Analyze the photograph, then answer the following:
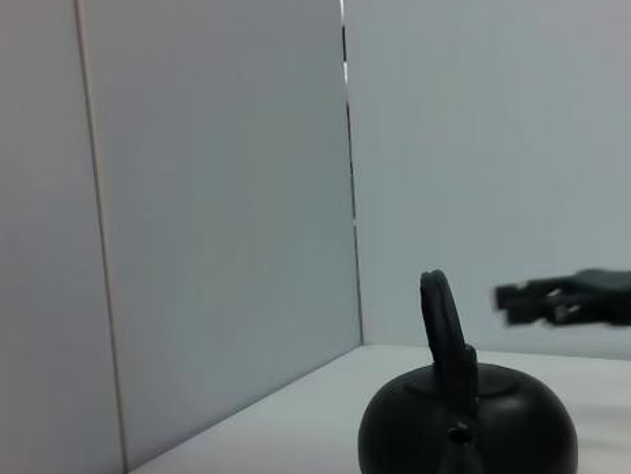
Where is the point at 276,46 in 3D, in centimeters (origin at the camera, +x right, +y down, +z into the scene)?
(-3.9, -18.6, 81.8)

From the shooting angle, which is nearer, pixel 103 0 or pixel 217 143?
pixel 103 0

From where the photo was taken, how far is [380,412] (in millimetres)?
489

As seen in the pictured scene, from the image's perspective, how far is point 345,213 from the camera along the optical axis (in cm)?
94.1

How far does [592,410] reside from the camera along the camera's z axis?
693 mm

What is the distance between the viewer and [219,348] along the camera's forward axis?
0.736 meters

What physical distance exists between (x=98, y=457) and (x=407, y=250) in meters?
0.449

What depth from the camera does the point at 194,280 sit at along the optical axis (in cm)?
70.7

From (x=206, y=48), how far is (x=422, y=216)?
32.8cm

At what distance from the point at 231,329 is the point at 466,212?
0.306 metres

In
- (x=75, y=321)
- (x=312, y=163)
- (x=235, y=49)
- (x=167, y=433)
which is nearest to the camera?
(x=75, y=321)

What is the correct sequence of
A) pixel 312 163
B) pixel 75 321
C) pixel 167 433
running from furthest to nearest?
pixel 312 163 > pixel 167 433 > pixel 75 321

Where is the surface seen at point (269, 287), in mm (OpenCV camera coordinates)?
(-45, 49, 807)

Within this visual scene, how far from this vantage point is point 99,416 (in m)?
0.613

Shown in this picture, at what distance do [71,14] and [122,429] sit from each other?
309 mm

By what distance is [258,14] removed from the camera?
792mm

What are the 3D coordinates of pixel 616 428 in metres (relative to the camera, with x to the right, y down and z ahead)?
(0.235, 0.150, 0.649)

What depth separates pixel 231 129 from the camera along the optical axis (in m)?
0.752

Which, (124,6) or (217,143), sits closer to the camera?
(124,6)

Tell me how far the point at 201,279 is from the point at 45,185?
0.184m

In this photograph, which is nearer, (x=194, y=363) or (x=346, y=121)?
(x=194, y=363)

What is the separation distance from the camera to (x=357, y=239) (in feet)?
3.165

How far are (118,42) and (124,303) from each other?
197 mm
